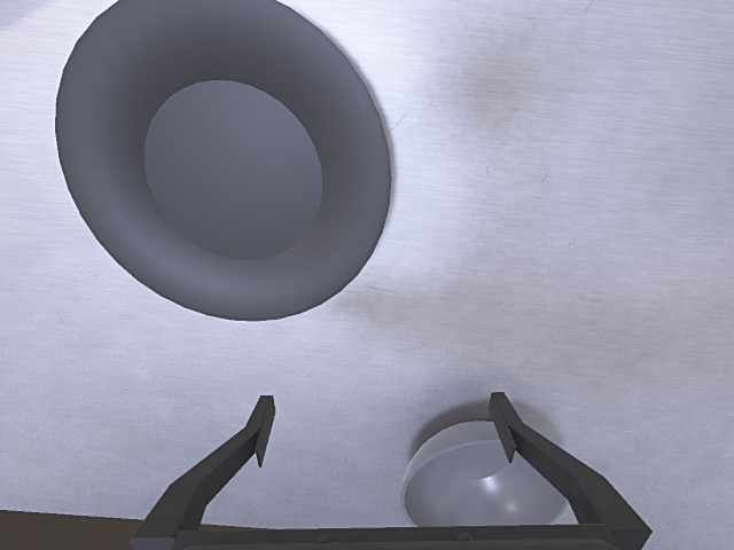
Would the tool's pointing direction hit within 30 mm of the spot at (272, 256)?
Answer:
No
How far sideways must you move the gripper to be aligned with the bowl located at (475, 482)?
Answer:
Right 87 mm
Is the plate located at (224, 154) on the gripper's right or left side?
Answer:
Left
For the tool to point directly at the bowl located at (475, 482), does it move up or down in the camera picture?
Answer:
Down
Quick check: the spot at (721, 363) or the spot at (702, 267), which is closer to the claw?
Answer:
The spot at (702, 267)
